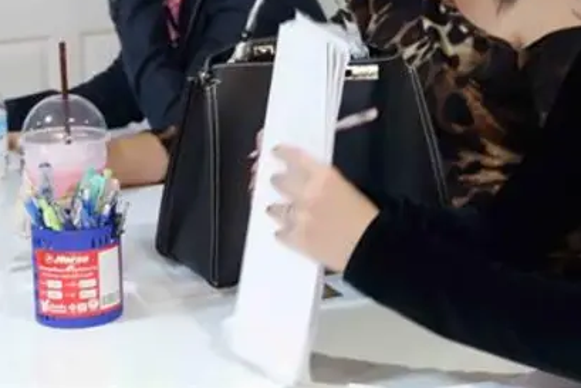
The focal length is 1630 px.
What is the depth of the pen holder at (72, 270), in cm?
154.0
